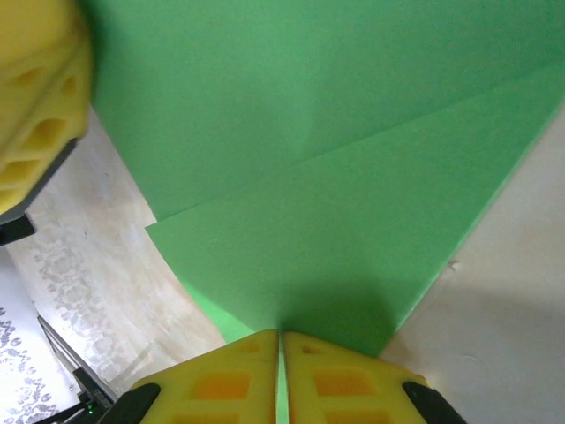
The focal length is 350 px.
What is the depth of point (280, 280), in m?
0.09
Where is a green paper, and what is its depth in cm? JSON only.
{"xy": [327, 249], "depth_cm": 7.1}
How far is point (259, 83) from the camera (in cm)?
6.6
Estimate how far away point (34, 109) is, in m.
0.07
